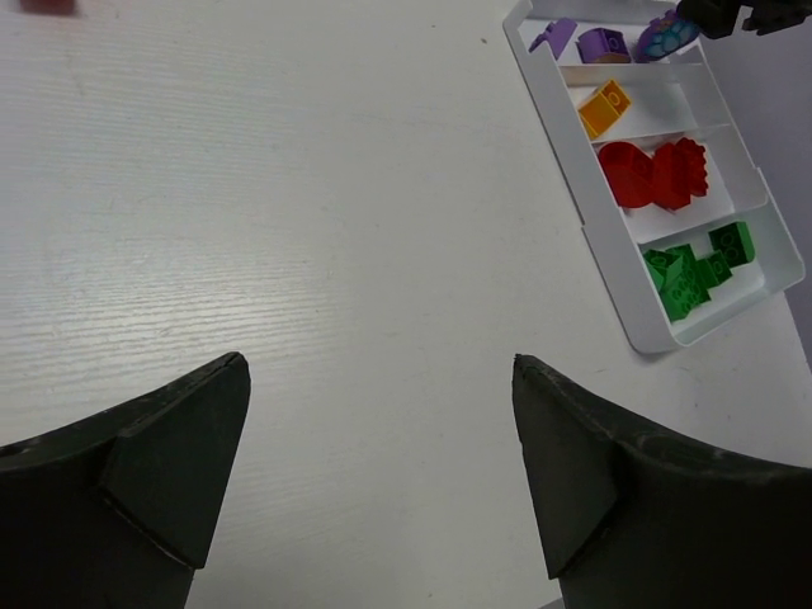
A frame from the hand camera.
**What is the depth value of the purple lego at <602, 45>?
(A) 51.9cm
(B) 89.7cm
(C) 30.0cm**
A

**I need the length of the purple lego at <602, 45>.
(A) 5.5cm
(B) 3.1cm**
A

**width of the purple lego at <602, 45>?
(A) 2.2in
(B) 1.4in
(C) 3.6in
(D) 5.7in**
B

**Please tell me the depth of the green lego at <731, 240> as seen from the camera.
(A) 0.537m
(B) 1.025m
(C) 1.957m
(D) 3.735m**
A

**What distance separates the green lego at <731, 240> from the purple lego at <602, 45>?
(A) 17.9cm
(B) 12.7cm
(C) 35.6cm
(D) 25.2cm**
D

